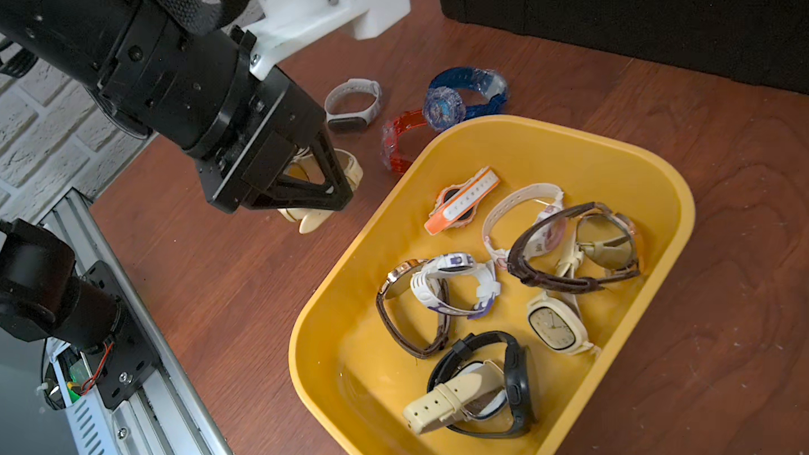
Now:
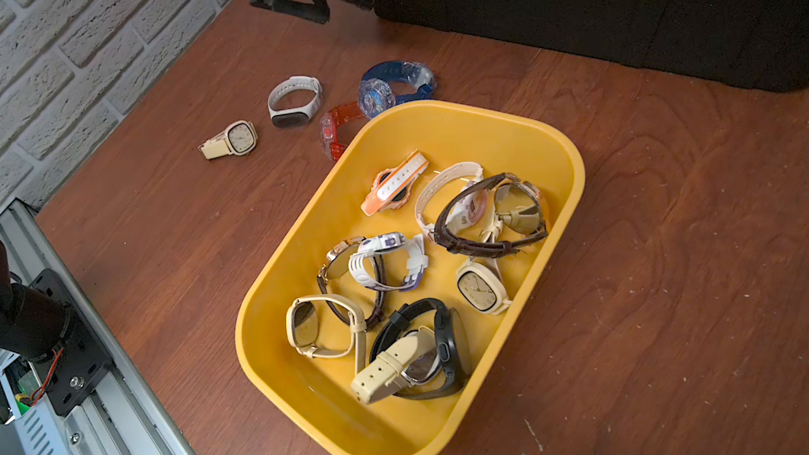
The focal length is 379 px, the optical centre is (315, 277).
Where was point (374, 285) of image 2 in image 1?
[438, 306]
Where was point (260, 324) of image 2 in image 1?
[313, 340]
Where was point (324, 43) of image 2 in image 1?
[385, 43]
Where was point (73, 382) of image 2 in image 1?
[122, 377]
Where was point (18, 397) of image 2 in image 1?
[69, 385]
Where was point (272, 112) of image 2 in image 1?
[329, 115]
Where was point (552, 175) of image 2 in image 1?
[650, 206]
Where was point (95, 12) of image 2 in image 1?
hidden
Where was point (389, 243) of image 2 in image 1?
[455, 262]
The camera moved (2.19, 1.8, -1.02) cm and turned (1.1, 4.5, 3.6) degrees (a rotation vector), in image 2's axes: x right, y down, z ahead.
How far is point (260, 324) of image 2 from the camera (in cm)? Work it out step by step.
Same point in image 1: (313, 340)
Lens distortion: small
With the camera's turn undone = (313, 340) rotated by (-1.1, -4.5, -3.6) degrees = (287, 349)
Disparity in x = 287 - 260 = 27 px
Pixels from centre = 287 - 315 = -28 px
Depth = (focal length × move right - pixels from centre × move ahead) / disparity = (379 × 2.19 - (-28) × (-1.02)) / 27 = (830.01 - 28.56) / 27 = 801.45 / 27 = 29.7 cm
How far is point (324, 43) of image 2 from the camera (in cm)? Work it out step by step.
Same point in image 1: (385, 43)
Lens distortion: small, but non-square pixels can throw off triangulation
Estimated depth ≈ 49.5 cm
